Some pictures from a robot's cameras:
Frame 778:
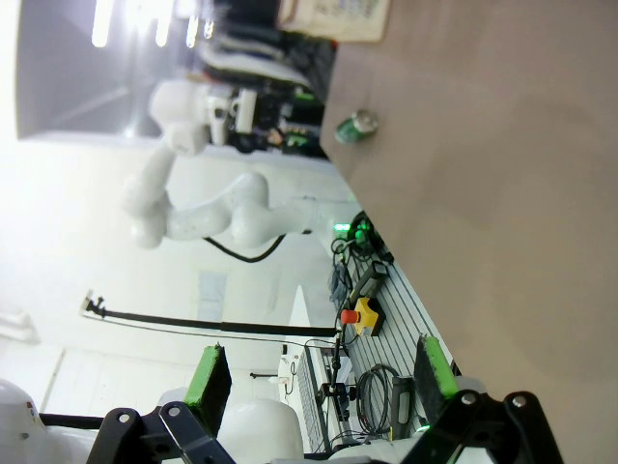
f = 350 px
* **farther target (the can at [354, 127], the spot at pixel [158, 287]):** the spot at pixel [158, 287]
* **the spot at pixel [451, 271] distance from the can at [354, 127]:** 405 millimeters
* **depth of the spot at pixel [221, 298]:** 2238 millimeters
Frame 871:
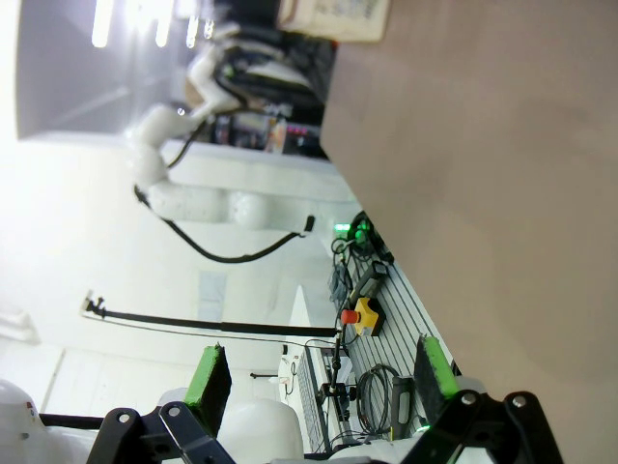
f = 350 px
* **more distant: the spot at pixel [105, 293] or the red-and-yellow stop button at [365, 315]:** the spot at pixel [105, 293]
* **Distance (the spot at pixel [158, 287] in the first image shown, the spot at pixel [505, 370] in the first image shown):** 2169 millimeters
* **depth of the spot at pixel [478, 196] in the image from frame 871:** 367 millimeters
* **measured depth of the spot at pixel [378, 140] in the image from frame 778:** 677 millimeters
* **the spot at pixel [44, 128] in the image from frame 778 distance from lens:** 1677 millimeters
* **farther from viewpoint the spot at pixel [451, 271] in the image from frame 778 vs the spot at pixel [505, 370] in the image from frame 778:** the spot at pixel [451, 271] in the image from frame 778
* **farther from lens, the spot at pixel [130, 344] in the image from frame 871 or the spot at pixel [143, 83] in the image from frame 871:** the spot at pixel [130, 344] in the image from frame 871
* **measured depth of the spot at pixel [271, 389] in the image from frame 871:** 2426 millimeters
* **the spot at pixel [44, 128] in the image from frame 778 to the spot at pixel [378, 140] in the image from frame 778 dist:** 2125 millimeters
